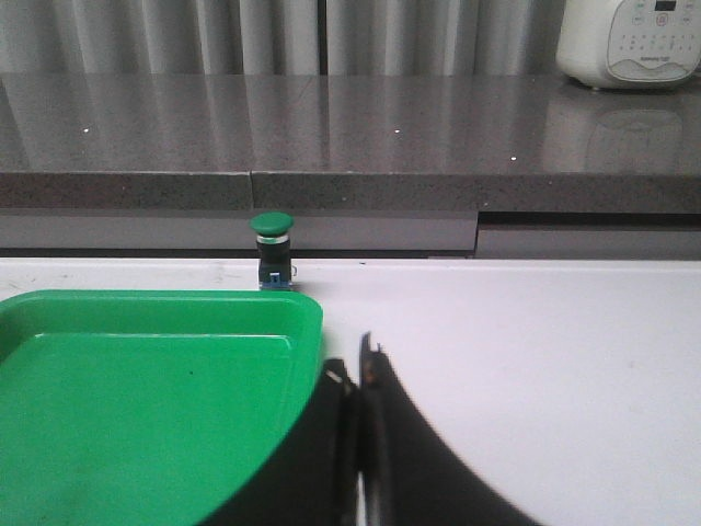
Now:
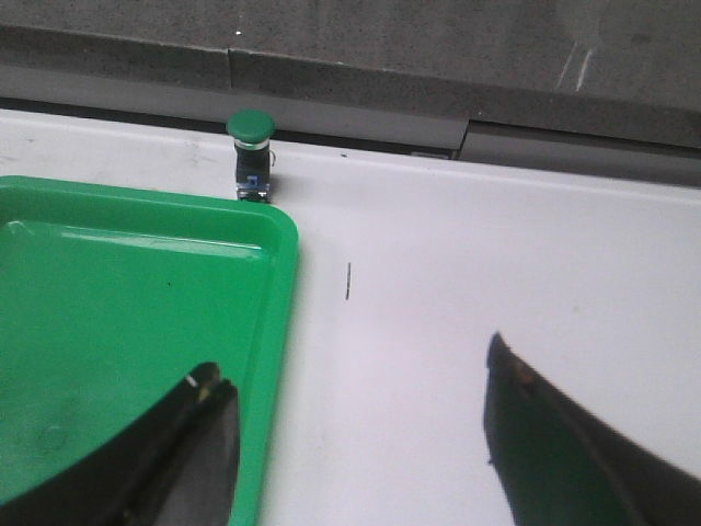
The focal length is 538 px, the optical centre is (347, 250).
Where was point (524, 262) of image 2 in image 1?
[563, 330]
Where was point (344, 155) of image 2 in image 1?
[363, 263]
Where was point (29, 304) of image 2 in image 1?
[44, 399]
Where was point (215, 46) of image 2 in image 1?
[238, 171]
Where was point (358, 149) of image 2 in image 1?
[376, 258]
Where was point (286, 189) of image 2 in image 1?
[308, 291]
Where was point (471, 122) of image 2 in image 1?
[480, 216]
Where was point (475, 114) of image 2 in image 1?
[482, 206]
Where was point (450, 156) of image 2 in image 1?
[467, 256]
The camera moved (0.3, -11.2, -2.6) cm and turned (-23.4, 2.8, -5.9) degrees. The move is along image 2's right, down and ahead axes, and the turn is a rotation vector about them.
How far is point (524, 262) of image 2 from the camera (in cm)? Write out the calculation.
Match in image 1: (563, 330)
Lens distortion: small
With the camera's turn undone = (563, 330) rotated by (23.4, -2.8, 5.9) degrees = (538, 128)
Shift in y = 128 − 262 = -134 px
Pixels from centre = 128 − 250 = -122 px
Depth = (focal length × move down − pixels from centre × move ahead) ÷ shift = (538 × (-11.2) − (-122) × (-2.6)) ÷ (-134) = (-6025.6 − 317.2) ÷ (-134) = -6342.8 ÷ (-134) = 47.3 cm
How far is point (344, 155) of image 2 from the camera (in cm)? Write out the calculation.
Match in image 1: (363, 263)
Lens distortion: small
With the camera's turn undone = (363, 263) rotated by (23.4, -2.8, 5.9) degrees = (347, 33)
Shift in y = 33 − 155 = -122 px
Pixels from centre = 33 − 250 = -217 px
Depth = (focal length × move down − pixels from centre × move ahead) ÷ shift = (538 × (-11.2) − (-217) × (-2.6)) ÷ (-122) = (-6025.6 − 564.2) ÷ (-122) = -6589.8 ÷ (-122) = 54.0 cm
